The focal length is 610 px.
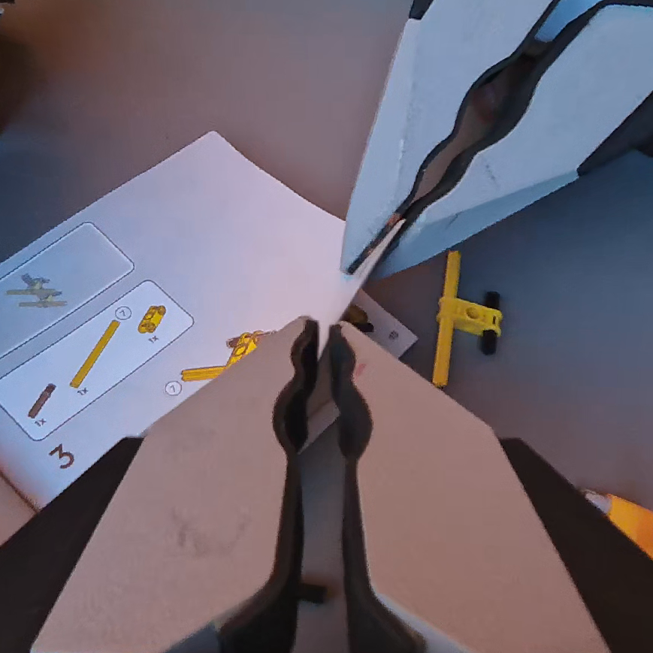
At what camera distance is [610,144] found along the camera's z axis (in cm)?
16.4

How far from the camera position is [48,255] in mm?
188

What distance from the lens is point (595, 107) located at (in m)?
0.162

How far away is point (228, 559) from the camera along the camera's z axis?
0.073 metres

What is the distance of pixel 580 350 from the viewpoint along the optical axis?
0.733ft

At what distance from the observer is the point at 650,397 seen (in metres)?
0.220

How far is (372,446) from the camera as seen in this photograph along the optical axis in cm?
9.2

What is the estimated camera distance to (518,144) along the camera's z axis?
163 mm

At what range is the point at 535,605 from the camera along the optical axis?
6.7 cm
